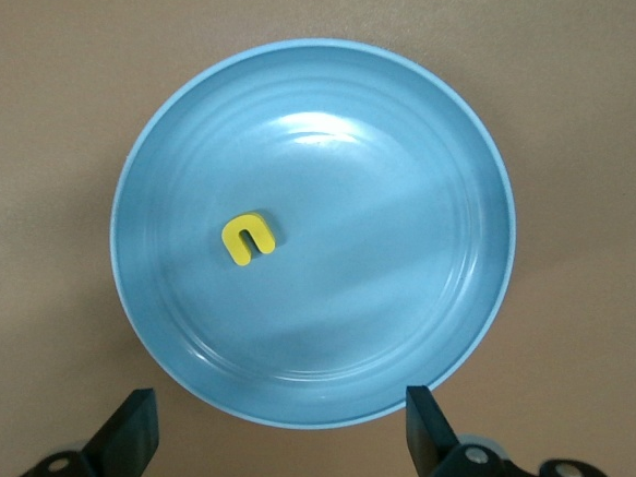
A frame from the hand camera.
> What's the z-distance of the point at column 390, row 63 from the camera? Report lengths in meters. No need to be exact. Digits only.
0.19
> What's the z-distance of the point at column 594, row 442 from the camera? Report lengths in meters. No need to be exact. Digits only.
0.28
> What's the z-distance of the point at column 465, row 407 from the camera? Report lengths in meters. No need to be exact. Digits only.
0.27
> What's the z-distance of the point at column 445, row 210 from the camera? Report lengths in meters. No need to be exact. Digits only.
0.22
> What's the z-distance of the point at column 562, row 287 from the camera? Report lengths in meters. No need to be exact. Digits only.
0.25
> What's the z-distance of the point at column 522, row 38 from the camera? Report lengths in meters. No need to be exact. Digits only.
0.21
